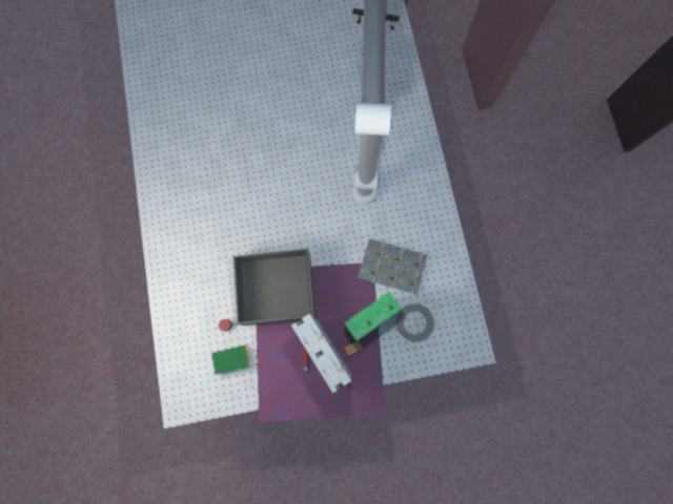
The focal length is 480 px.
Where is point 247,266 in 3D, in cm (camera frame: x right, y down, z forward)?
(-29.1, 4.6, 156.5)

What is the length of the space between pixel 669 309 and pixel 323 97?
201.1 centimetres

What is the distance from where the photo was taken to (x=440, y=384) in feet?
7.648

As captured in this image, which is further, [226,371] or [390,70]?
[390,70]

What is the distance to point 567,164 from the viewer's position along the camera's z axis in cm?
253.2

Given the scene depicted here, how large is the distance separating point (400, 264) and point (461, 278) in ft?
0.662

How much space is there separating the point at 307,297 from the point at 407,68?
880 millimetres

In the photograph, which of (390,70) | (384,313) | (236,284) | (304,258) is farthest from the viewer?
(390,70)

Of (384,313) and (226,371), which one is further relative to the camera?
(226,371)

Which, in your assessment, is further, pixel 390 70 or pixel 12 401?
pixel 12 401

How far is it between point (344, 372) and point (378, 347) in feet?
1.127

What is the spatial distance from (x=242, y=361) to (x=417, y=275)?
61.4cm

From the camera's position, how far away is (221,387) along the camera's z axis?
1495 mm

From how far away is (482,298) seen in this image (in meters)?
2.407

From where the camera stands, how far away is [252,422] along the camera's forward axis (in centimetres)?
232.0

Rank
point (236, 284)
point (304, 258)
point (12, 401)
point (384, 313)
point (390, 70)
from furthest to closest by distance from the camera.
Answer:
point (12, 401)
point (390, 70)
point (304, 258)
point (236, 284)
point (384, 313)

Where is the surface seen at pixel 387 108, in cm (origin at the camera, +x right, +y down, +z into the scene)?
(10.3, -28.9, 96.2)

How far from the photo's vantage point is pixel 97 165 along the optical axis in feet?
8.539

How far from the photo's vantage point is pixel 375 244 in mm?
1560

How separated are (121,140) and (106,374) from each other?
4.103 feet

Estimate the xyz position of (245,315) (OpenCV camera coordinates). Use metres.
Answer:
(-0.292, 0.204, 1.533)

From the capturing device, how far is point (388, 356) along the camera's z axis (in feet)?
4.920

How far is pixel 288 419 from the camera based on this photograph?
1471 mm
